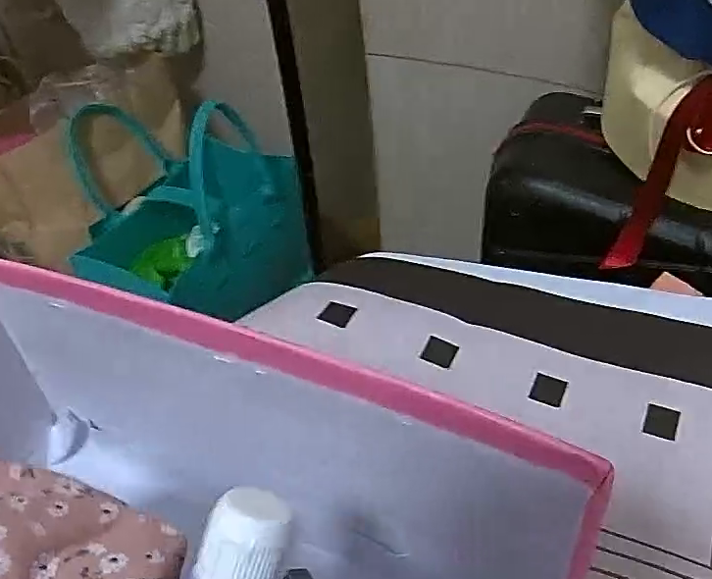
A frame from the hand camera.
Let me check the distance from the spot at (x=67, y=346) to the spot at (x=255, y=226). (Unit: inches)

26.8 in.

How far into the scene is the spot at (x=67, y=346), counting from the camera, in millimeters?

229 mm.

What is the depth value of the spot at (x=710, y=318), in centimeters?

33.1 cm.

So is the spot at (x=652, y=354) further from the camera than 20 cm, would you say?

Yes.

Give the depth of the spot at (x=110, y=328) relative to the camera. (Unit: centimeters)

20.6 cm.

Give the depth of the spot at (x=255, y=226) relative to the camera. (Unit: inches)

35.5 in.

